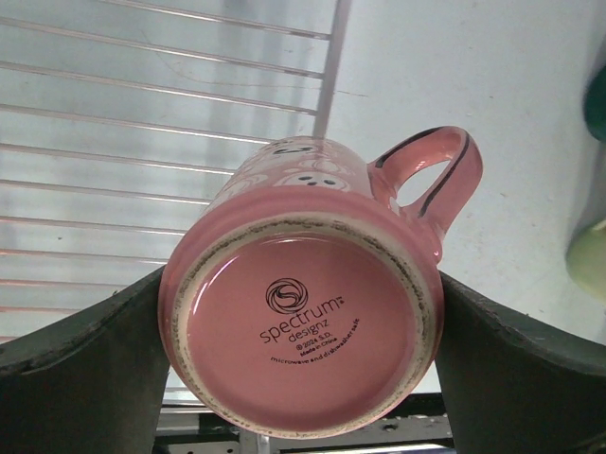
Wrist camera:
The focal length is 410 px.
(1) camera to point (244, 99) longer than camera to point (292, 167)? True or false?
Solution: true
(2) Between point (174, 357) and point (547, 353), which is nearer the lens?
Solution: point (547, 353)
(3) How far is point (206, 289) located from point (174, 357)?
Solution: approximately 2.3 cm
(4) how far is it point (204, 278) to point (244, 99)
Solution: approximately 22.4 cm
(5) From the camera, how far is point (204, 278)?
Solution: approximately 10.8 cm
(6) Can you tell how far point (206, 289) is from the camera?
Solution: approximately 10.9 cm
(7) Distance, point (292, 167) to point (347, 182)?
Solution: approximately 1.9 cm
